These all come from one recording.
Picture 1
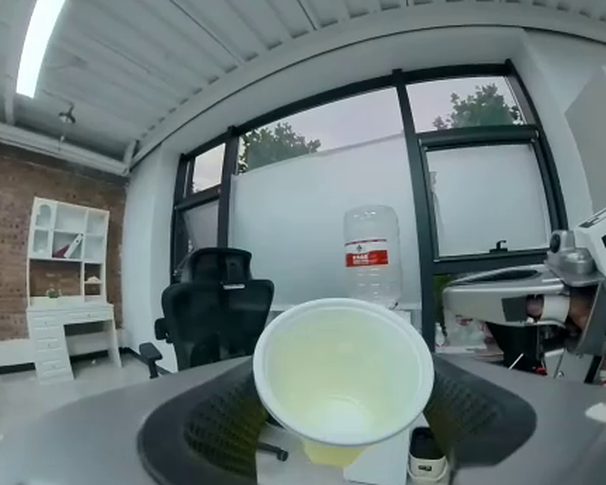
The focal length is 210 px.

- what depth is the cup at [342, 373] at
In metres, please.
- 0.09m
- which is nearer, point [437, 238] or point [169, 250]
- point [437, 238]
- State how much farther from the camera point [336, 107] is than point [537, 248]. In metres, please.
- 0.86m
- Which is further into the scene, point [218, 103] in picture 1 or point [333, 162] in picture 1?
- point [218, 103] in picture 1
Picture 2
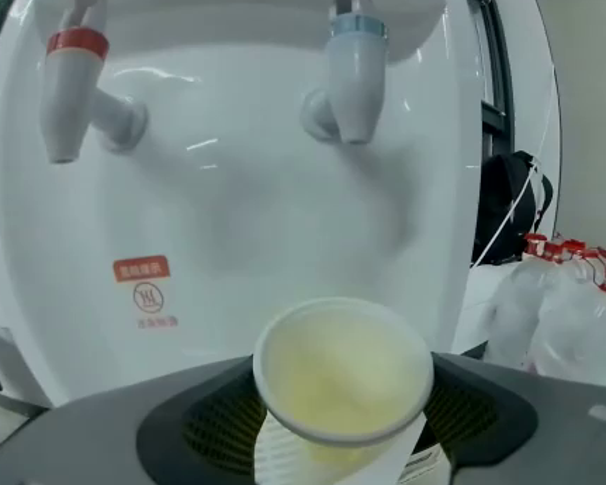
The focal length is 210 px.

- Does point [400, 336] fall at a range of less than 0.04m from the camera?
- no
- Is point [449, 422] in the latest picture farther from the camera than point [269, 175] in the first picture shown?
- no
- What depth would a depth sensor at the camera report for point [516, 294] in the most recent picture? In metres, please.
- 0.43m
